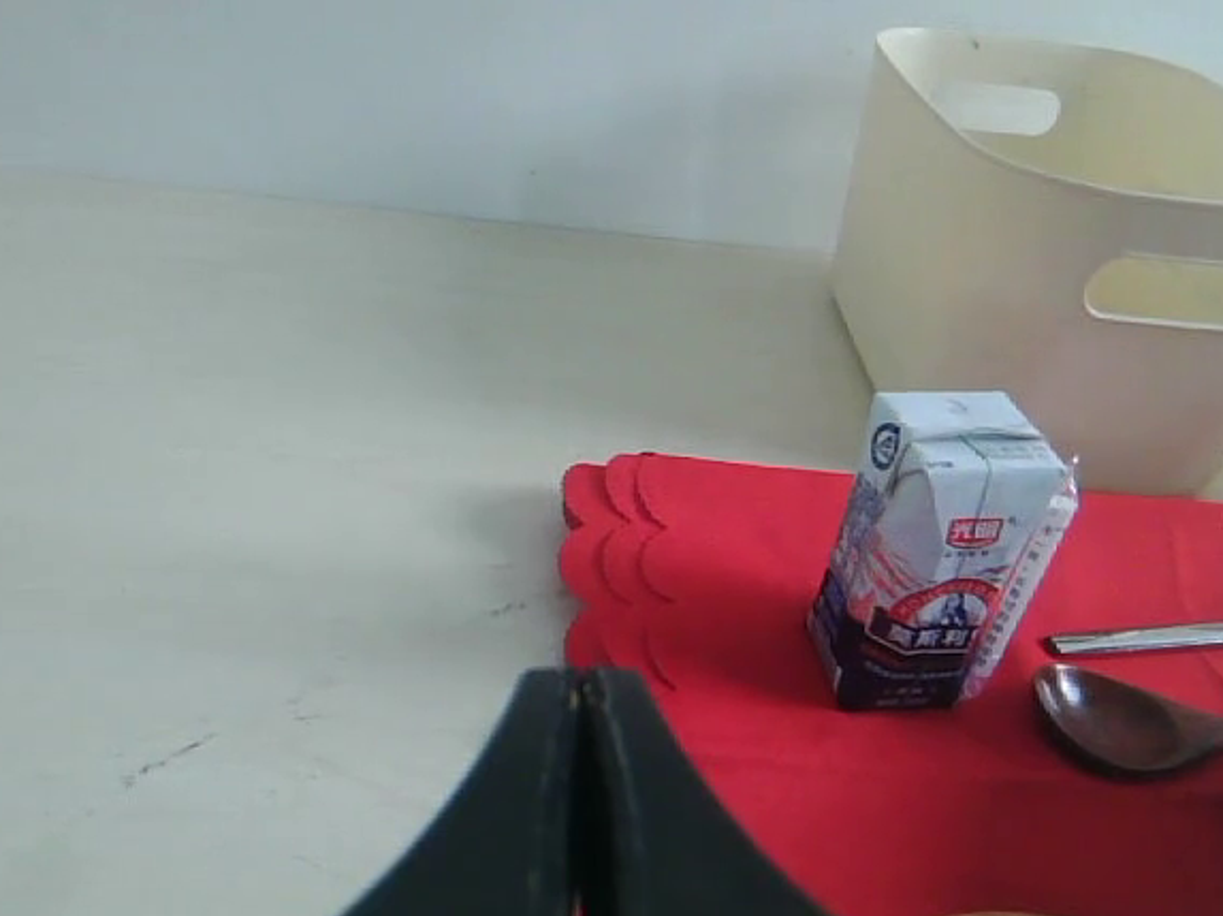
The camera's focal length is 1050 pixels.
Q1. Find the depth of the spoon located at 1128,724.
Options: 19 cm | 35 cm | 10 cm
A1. 35 cm

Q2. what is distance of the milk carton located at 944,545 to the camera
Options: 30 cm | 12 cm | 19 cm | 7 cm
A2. 30 cm

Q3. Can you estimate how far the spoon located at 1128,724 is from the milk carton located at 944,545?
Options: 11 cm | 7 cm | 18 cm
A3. 11 cm

